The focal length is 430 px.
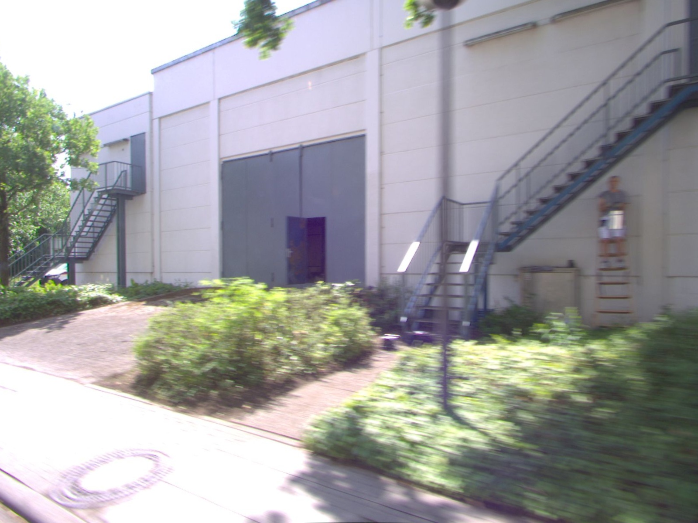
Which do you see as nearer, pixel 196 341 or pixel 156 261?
pixel 196 341

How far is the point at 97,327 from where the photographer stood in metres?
8.99

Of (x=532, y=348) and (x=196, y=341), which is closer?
(x=196, y=341)

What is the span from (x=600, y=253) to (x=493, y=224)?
2341 millimetres

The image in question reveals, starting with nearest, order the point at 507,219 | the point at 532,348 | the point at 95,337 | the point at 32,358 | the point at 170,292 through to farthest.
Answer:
1. the point at 532,348
2. the point at 32,358
3. the point at 95,337
4. the point at 507,219
5. the point at 170,292

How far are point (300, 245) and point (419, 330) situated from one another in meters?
5.94

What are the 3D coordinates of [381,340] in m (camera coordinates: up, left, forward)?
(-1.26, -0.53, 7.04)

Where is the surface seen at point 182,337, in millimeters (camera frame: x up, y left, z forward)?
(-915, 2086, 5392)

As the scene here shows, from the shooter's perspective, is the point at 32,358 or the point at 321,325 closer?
the point at 321,325

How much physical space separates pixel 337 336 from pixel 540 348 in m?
2.84

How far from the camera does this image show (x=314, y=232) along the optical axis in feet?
50.0

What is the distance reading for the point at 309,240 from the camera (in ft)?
50.2

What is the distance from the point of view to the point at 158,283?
1508 centimetres

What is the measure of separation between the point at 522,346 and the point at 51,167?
40.6ft

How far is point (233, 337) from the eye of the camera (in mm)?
5181

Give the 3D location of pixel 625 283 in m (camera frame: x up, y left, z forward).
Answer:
(-0.40, -5.11, 7.80)

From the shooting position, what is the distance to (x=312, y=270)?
15.2 metres

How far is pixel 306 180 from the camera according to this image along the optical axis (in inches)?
504

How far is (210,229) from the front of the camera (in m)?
15.2

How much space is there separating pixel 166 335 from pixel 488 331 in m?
4.89

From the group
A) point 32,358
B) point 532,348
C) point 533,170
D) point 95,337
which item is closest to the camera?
point 532,348

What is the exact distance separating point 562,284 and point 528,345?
3318mm

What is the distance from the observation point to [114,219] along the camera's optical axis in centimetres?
1816
